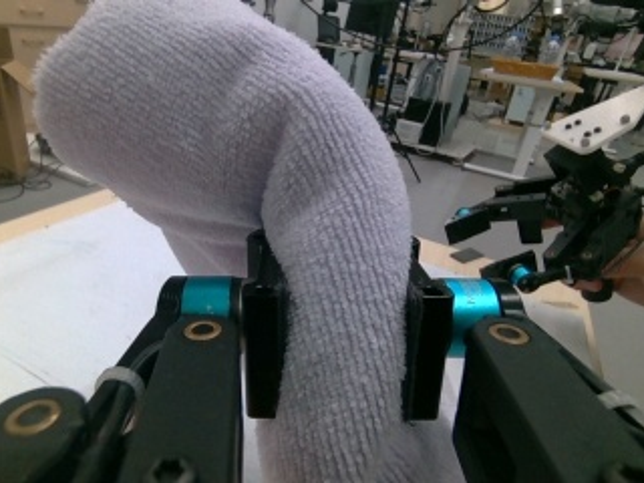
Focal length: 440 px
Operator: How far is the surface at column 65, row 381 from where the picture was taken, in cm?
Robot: 26.1 cm
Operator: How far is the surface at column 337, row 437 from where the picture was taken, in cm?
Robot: 7.5 cm
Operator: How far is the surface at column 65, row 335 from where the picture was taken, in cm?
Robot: 29.5 cm
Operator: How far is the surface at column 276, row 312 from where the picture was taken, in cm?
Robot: 7.5 cm
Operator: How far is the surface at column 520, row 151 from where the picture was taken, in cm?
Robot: 350.5 cm
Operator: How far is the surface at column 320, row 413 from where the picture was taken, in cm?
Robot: 7.6 cm
